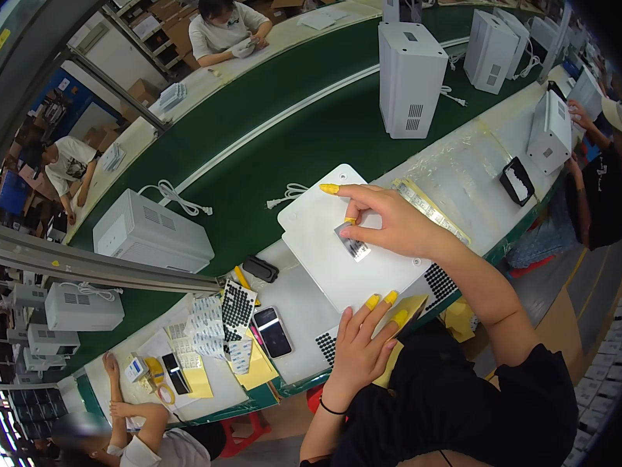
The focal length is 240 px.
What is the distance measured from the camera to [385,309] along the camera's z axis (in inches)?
10.99

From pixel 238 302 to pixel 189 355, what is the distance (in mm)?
275

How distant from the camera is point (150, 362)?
0.62 meters

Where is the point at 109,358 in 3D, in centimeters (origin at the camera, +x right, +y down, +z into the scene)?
(-88.6, 56.3, 67.5)

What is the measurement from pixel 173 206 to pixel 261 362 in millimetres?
622

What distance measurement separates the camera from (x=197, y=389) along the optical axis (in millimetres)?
617

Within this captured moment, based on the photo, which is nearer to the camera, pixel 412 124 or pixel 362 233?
pixel 362 233

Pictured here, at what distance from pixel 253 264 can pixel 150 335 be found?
529mm

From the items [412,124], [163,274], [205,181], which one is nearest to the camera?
[163,274]

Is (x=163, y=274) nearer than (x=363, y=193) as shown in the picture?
No

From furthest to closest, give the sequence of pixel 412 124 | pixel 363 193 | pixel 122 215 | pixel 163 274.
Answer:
pixel 412 124 > pixel 163 274 > pixel 122 215 > pixel 363 193

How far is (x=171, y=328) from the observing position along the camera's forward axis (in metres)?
0.68

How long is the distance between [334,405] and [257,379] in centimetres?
41.3

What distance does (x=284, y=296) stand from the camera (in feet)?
2.16

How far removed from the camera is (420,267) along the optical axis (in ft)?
0.97

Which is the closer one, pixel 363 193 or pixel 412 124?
pixel 363 193

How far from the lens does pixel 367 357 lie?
271 millimetres

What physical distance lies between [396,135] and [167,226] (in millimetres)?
753

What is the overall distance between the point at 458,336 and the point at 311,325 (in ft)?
3.15

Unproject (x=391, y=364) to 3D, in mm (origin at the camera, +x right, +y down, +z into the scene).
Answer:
(166, 256, 409)

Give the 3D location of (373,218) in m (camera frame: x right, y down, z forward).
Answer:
(0.087, -0.021, 0.324)

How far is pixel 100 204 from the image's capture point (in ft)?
3.10

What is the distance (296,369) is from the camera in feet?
1.98
